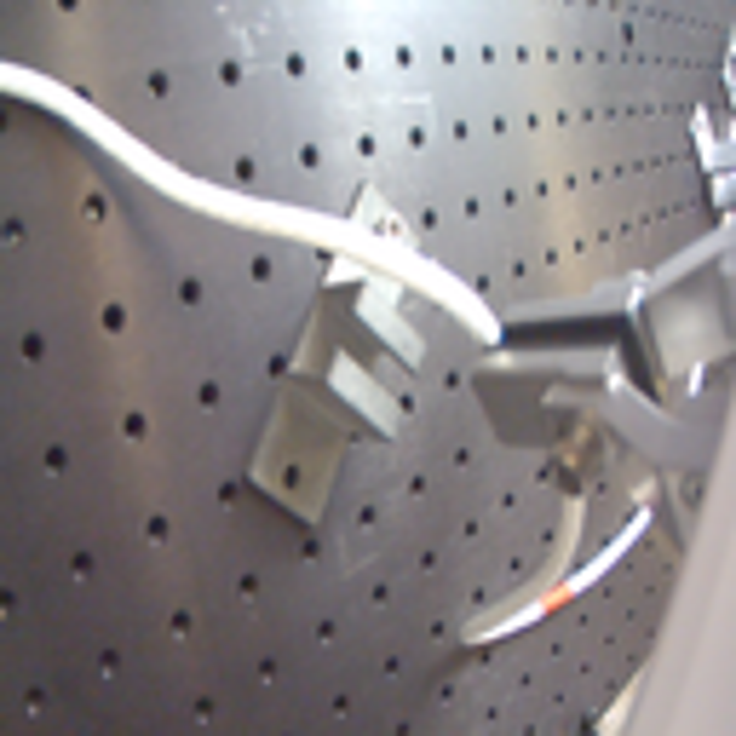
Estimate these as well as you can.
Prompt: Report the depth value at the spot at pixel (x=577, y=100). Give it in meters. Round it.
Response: 0.29 m

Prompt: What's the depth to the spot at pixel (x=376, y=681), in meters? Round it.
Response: 0.22 m

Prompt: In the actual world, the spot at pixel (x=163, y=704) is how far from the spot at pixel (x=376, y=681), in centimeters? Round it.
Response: 9 cm

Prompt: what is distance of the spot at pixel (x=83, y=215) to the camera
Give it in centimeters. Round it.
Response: 16 cm

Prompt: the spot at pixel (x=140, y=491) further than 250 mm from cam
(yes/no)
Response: no

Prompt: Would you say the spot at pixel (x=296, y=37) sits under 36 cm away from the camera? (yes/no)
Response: yes

